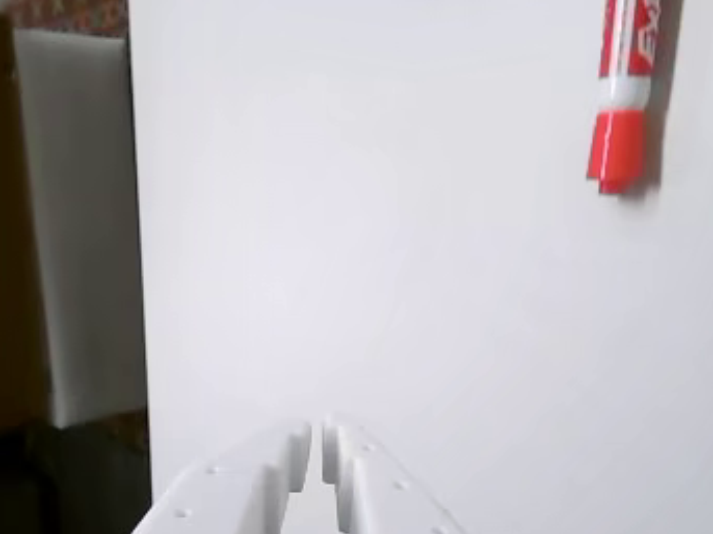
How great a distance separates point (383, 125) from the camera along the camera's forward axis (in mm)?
360

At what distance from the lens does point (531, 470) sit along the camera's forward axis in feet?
1.054

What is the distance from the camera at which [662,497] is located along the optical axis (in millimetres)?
282

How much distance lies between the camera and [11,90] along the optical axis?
0.719 m

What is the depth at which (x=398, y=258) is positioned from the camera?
0.363 m

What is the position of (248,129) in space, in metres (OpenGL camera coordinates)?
(-0.065, 0.082, -0.435)

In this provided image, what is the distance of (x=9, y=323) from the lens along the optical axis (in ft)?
2.442

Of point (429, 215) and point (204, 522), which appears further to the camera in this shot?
point (429, 215)

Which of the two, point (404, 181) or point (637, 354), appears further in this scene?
point (404, 181)

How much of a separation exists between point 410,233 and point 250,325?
148mm

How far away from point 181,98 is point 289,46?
112 mm

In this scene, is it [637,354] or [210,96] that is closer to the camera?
[637,354]

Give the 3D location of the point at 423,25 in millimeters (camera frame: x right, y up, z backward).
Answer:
(29, 107, -338)

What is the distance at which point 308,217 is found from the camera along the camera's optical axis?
1.333ft

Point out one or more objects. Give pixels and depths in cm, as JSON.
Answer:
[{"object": "red marker", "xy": [635, 15], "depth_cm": 25.7}]

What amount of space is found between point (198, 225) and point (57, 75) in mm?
345

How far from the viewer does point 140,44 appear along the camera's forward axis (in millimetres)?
508

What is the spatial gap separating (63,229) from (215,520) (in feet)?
2.327
